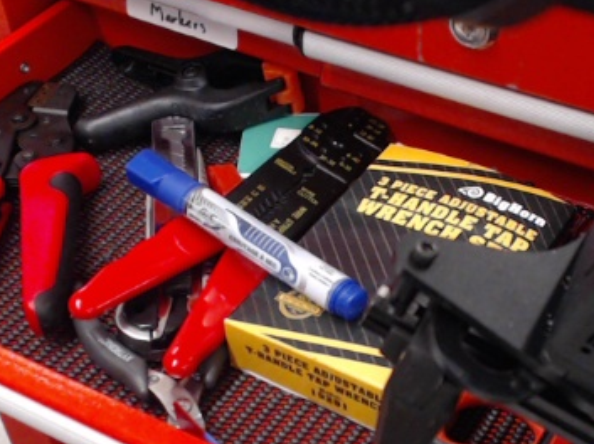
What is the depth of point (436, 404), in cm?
22.9
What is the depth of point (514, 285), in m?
0.221
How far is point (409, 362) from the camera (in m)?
0.222
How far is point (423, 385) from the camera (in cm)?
22.6
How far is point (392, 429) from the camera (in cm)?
24.5
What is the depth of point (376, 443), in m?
0.255
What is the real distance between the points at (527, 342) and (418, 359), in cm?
2.4
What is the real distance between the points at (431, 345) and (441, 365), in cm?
0.5
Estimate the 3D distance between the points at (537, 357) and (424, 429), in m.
0.039
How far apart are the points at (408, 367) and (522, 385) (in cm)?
2.7
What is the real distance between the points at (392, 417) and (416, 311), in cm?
2.7
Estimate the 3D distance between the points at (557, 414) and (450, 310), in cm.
3.8
